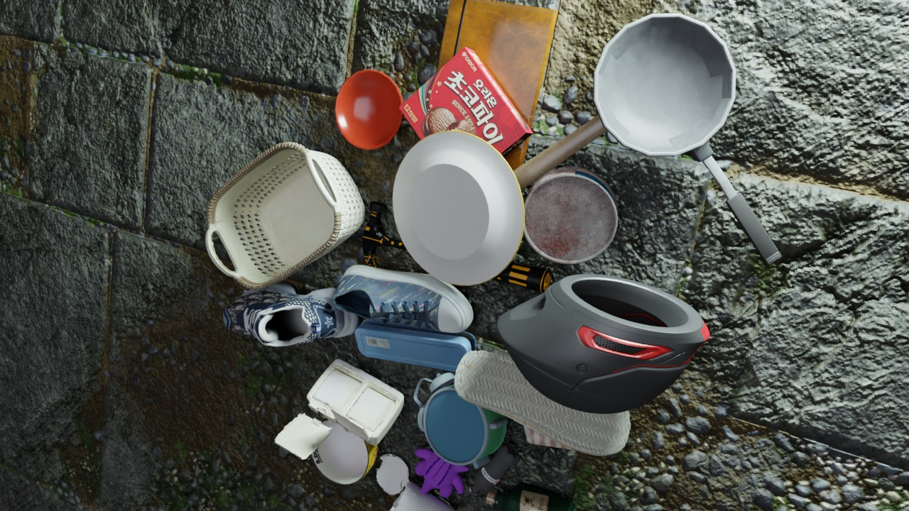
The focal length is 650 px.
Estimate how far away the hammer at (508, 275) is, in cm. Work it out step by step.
Edges: (361, 241), (551, 271)
Real size across the line of sight: about 29.9 cm
Size in pixels = sqrt((551 - 361)^2 + (271 - 241)^2) = 192 px
Depth = focal length * real size / size in pixels = 650 * 29.9 / 192 = 101.2 cm
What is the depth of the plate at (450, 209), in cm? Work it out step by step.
Edges: (458, 131), (459, 286)
Real size across the line of sight: about 22.6 cm
Size in pixels = sqrt((459 - 458)^2 + (286 - 131)^2) = 155 px
Depth = focal length * real size / size in pixels = 650 * 22.6 / 155 = 94.8 cm
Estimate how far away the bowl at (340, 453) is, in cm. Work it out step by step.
Edges: (323, 422), (377, 454)
Real size across the line of sight: about 10.8 cm
Size in pixels = sqrt((377 - 323)^2 + (454 - 422)^2) = 63 px
Depth = focal length * real size / size in pixels = 650 * 10.8 / 63 = 111.4 cm
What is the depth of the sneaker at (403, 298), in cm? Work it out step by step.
Edges: (336, 288), (473, 312)
Real size across the line of sight: about 21.9 cm
Size in pixels = sqrt((473 - 336)^2 + (312 - 288)^2) = 139 px
Depth = focal length * real size / size in pixels = 650 * 21.9 / 139 = 102.4 cm
